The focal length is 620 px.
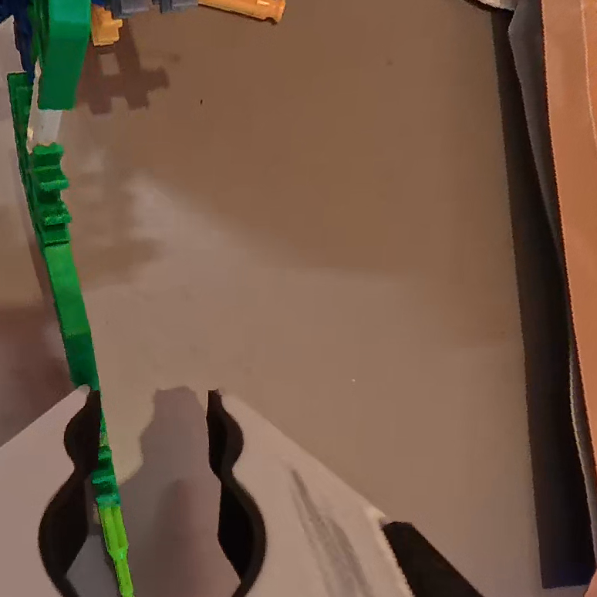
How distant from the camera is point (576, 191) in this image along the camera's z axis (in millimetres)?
216

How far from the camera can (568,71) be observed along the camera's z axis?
0.23 meters

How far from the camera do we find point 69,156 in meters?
0.19

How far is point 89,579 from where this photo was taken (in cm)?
15.7

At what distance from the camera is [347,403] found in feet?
0.65

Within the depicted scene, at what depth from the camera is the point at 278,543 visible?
86mm

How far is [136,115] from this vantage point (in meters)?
0.20

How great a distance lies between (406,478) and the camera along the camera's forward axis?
197 millimetres

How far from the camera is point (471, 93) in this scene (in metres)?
0.24
